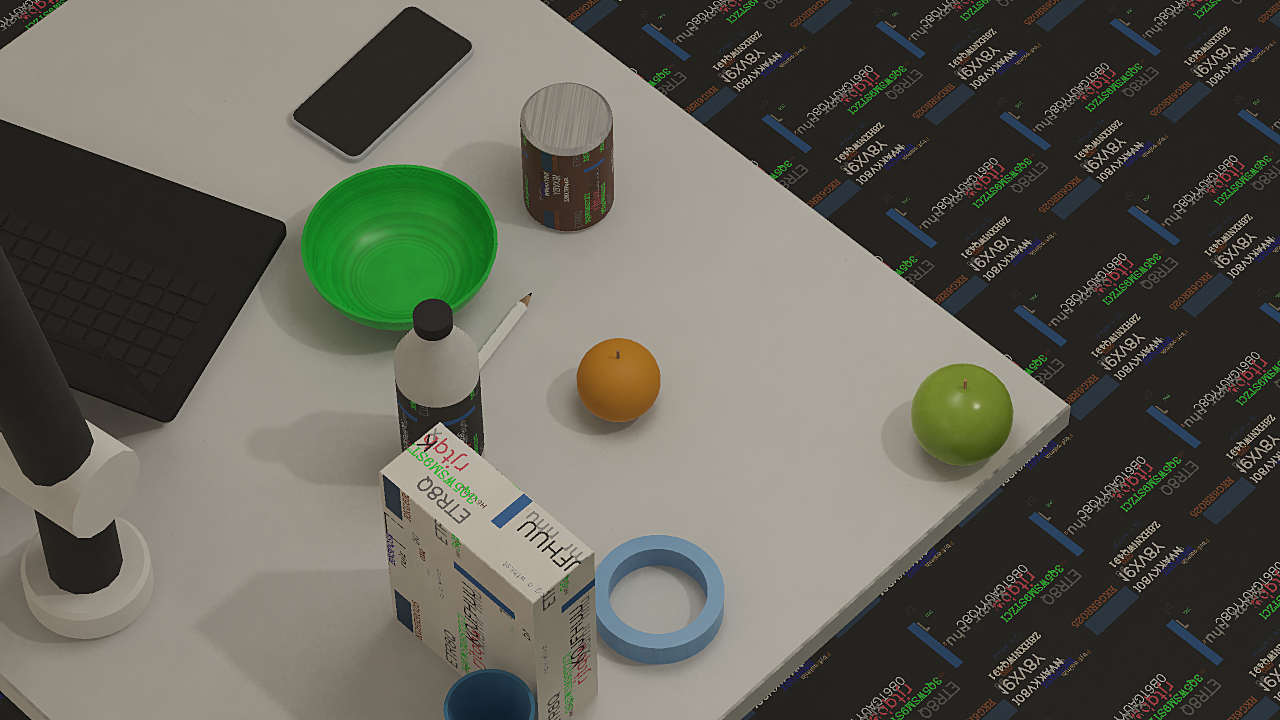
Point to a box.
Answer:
(489, 573)

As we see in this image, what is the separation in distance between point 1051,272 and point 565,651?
4.693 ft

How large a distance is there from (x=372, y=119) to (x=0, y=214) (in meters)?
0.315

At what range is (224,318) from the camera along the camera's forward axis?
10.996 feet

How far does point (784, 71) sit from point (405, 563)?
5.022 feet

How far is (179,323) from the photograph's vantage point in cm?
334.8

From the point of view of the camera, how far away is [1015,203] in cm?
443.3

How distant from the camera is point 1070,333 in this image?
4.337 meters

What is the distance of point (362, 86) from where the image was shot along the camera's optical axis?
137.43 inches

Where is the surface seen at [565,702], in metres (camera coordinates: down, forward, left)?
(0.256, 3.128, 0.056)

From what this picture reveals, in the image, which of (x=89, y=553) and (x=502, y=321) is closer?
(x=89, y=553)

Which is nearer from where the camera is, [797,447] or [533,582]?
[533,582]

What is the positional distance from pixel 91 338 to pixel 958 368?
69.0 cm

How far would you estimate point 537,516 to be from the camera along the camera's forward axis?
9.898 ft

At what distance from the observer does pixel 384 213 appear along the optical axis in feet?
11.168

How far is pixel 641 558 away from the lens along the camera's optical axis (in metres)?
3.218

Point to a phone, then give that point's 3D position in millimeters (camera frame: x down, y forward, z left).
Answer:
(382, 84), at (-230, 3492, 215)

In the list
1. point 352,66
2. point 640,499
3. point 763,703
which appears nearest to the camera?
point 640,499

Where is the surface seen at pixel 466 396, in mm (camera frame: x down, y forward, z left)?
(28, 3185, 132)
